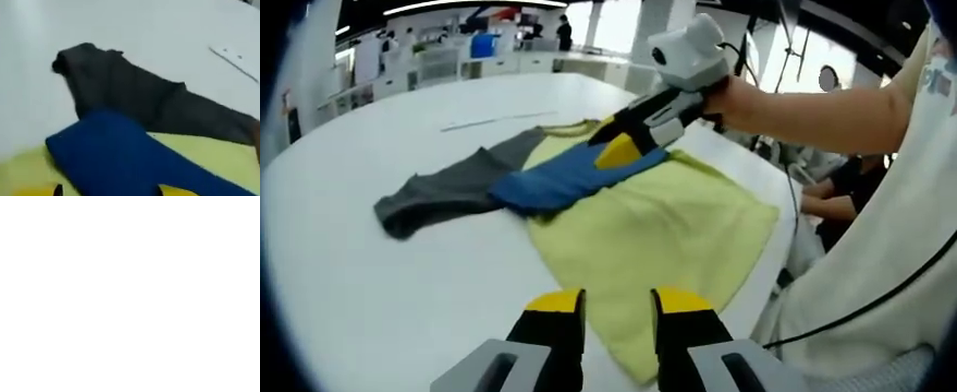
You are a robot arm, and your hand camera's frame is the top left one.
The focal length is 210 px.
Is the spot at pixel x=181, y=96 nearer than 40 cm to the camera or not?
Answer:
yes
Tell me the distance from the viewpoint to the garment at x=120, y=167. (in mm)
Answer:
Depth: 182 mm.
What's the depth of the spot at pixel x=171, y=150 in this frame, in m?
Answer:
That's 0.20 m.
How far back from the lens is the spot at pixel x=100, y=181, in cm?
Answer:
It's roughly 17 cm from the lens.
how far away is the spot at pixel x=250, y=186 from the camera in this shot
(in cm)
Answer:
The depth is 17 cm.
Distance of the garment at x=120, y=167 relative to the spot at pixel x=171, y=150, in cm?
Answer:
6 cm or so.
